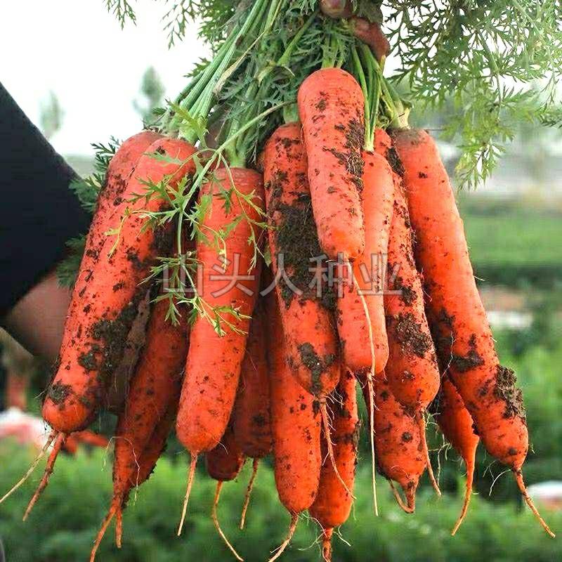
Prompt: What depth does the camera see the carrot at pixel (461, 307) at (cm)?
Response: roughly 66.5 cm

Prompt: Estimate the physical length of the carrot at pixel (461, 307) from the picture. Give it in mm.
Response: roughly 245 mm

